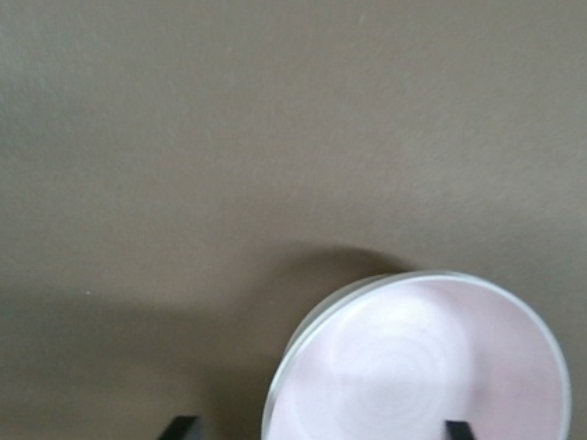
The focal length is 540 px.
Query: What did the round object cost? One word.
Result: Unknown
Query: Estimate how far from the lens the surface at (x=203, y=239) is.
Result: 0.213 metres
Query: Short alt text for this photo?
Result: Pale bowl on a brown surface
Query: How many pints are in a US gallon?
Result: Eight pints
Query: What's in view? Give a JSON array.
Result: ["pale pinkish-white bowl", "plain brown surface", "dark gripper tips"]
